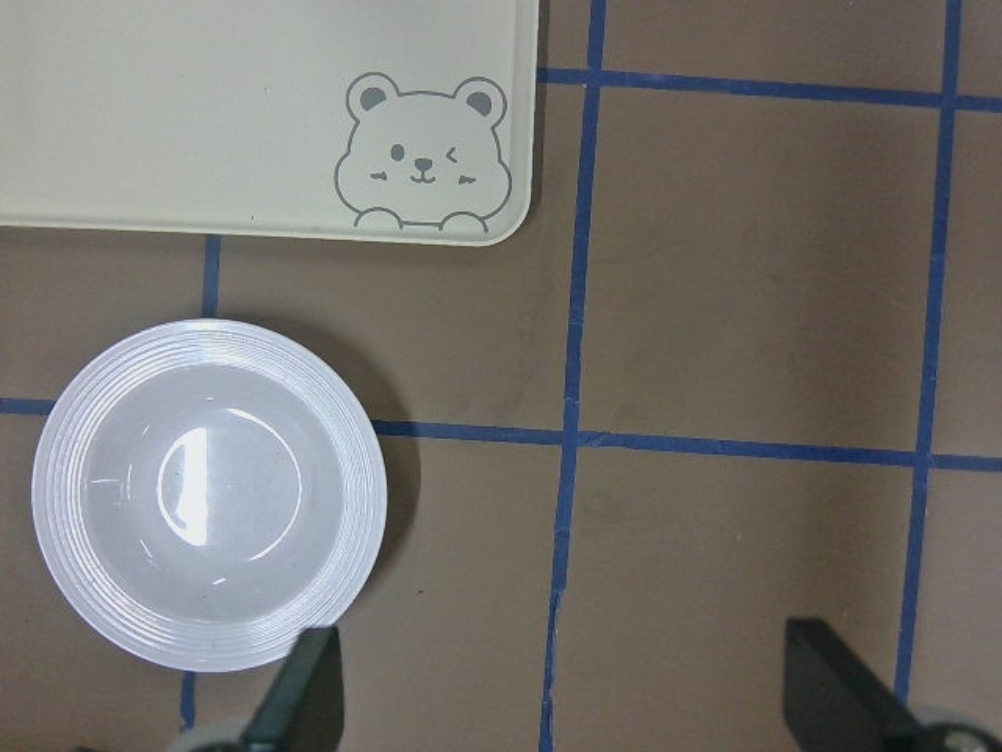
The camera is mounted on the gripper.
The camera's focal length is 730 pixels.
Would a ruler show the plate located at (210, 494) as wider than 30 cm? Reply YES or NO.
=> NO.
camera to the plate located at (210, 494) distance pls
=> 0.480 m.
